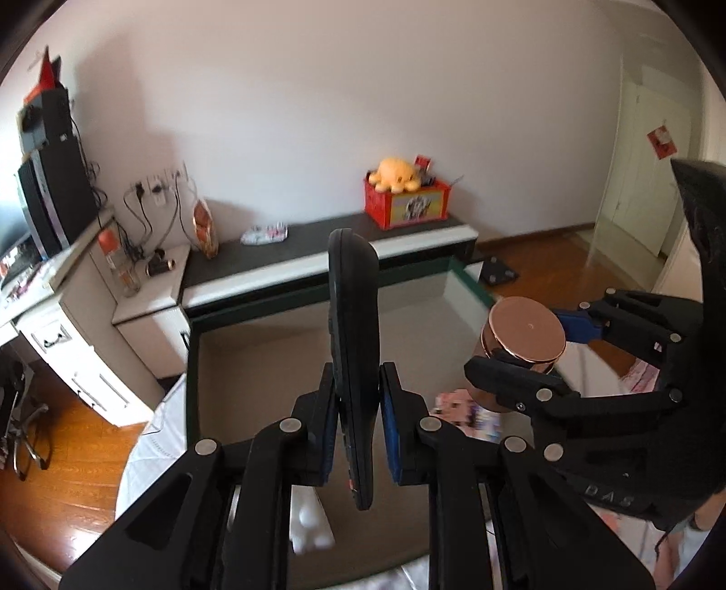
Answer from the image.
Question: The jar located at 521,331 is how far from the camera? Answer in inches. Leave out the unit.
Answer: 4.6

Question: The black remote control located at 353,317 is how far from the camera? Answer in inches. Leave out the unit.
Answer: 3.0

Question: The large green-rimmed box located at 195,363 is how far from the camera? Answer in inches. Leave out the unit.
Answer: 8.2

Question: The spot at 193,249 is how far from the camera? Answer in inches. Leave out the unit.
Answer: 41.1

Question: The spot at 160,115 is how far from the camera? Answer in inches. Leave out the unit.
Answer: 26.3

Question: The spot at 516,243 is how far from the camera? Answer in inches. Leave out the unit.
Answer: 71.5

